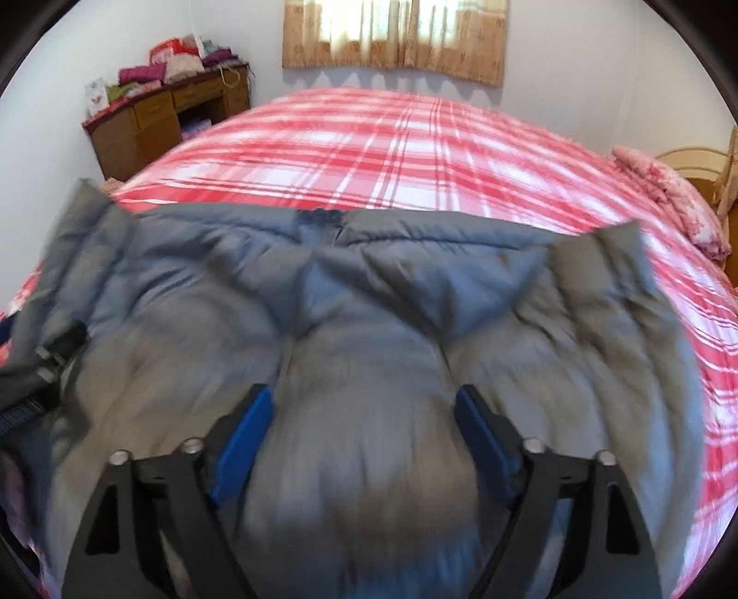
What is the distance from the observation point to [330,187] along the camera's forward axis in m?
0.285

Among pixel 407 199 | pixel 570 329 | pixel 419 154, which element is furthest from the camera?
pixel 419 154

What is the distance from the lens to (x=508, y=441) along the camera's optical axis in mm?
70

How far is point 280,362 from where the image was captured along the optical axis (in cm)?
12.8

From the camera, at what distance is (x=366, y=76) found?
141.0 cm

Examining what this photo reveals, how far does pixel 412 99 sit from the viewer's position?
0.741 m

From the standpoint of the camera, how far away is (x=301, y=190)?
28.1 cm

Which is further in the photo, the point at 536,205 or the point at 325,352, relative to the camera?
the point at 536,205

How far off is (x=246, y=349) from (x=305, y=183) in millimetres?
232

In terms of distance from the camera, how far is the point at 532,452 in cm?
6.3

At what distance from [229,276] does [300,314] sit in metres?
0.049

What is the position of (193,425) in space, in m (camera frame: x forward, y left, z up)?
(0.097, 0.069, -0.046)

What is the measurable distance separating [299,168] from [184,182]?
164 mm

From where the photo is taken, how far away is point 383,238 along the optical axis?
0.153 meters

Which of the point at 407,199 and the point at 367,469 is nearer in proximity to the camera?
the point at 367,469

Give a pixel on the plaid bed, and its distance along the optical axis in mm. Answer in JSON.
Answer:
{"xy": [392, 152], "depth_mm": 359}

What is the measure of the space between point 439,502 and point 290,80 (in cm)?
232.7

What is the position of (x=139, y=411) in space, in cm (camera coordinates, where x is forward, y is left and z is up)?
(9.5, 10.0, -4.4)
